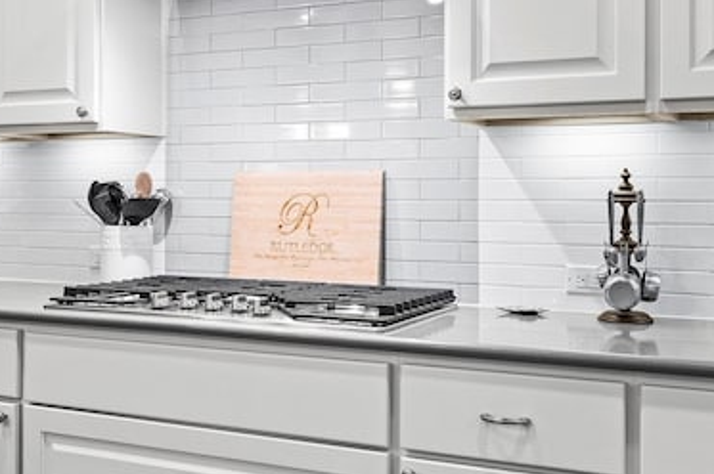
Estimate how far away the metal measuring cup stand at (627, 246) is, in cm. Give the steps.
Endpoints: (629, 169), (627, 325)
Physical span ≈ 36.8 cm
Span in pixels = sqrt((629 - 627)^2 + (325 - 169)^2) = 156 px
Focal length ≈ 1020 px
Distance from the camera = focal length * physical span / span in pixels = 1020 * 36.8 / 156 = 240.6 cm
